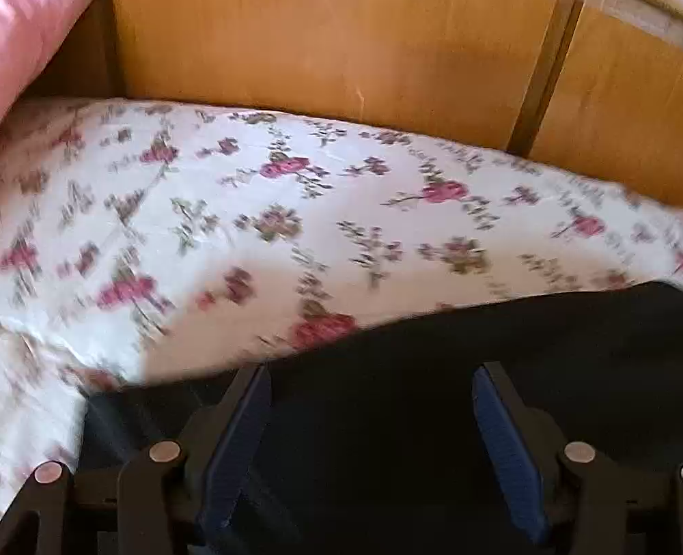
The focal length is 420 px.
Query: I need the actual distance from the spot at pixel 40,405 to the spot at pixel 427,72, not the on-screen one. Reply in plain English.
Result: Approximately 12.8 inches.
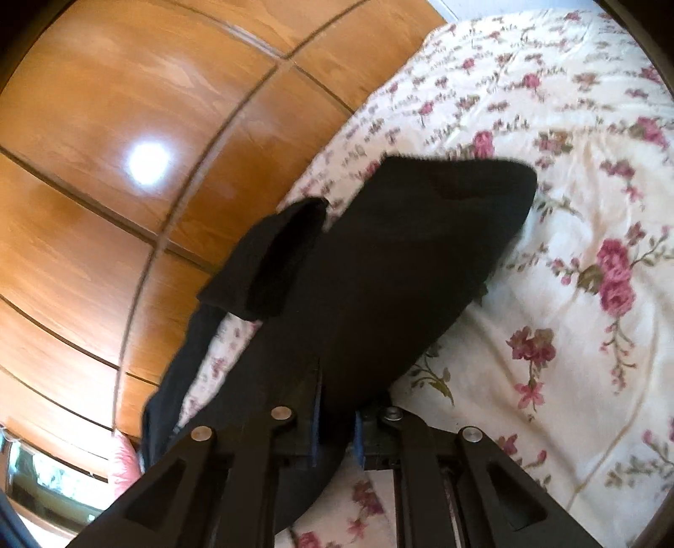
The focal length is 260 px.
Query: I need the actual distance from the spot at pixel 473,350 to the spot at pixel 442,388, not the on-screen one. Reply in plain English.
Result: Approximately 0.8 inches.
